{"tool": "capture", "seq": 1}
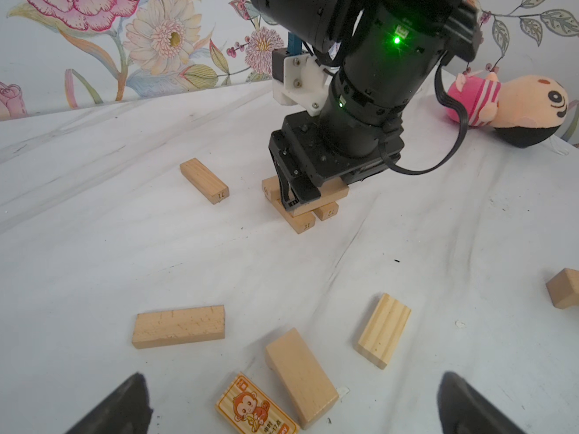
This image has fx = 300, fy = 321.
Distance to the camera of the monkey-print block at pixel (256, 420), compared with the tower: closer.
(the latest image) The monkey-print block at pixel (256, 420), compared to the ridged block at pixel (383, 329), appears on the left side in the image.
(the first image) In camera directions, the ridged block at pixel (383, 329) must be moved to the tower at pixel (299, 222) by 3 inches to the left, 4 inches up and 3 inches forward.
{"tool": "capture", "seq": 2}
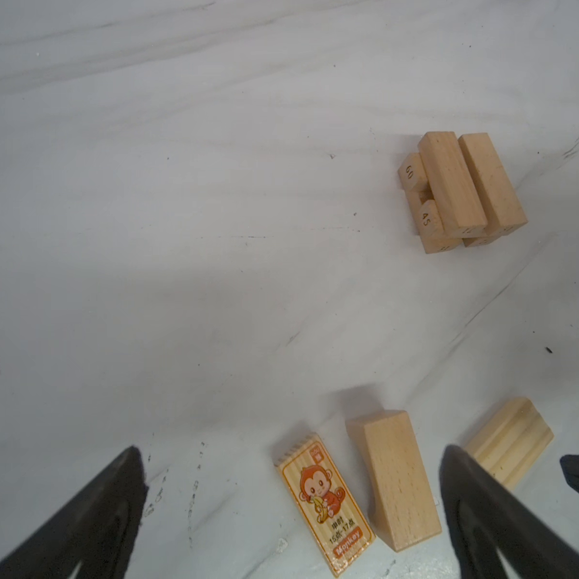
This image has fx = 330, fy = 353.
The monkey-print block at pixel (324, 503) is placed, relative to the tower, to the left in this shot.
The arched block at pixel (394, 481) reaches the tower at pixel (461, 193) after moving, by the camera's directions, 2 inches to the right, 6 inches up and 2 inches forward.
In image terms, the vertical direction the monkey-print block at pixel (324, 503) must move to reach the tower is up.
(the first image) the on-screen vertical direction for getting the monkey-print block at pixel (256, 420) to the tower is up
